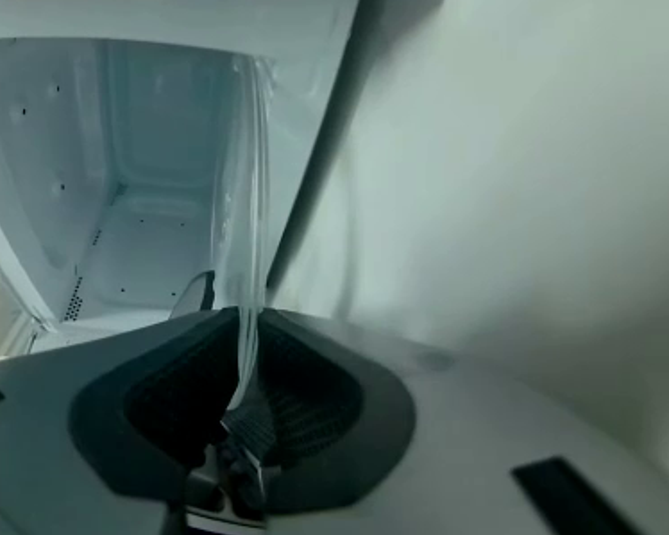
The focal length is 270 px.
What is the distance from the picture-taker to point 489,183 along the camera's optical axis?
0.08 m

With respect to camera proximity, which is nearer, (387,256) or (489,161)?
(489,161)

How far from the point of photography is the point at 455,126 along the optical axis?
0.09m

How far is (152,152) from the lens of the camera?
0.32 meters

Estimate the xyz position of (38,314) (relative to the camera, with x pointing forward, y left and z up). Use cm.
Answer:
(17.9, 28.5, -7.4)

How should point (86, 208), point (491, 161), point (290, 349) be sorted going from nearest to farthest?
point (491, 161) → point (290, 349) → point (86, 208)

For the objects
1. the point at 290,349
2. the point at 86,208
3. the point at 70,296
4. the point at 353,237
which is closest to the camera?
the point at 290,349

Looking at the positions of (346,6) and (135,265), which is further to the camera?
(135,265)

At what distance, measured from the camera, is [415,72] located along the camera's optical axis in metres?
0.09

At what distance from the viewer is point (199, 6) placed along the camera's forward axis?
6.0 centimetres

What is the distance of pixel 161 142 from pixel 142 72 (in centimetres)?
11.1

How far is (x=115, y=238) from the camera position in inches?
11.46

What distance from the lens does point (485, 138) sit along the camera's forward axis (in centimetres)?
7.7

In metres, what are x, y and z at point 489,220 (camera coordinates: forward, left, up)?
(0.081, -0.047, 0.011)

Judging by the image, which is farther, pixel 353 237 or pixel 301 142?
pixel 353 237

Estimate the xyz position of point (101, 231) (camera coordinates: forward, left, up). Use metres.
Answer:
(0.280, 0.312, 0.030)

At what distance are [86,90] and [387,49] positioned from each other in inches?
13.16

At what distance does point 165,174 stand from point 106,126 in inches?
4.89

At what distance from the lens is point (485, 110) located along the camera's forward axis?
2.91 inches

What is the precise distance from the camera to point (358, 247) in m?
0.14

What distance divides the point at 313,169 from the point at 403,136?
0.261ft

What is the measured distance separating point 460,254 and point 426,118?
5.1 centimetres

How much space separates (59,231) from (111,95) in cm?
19.6
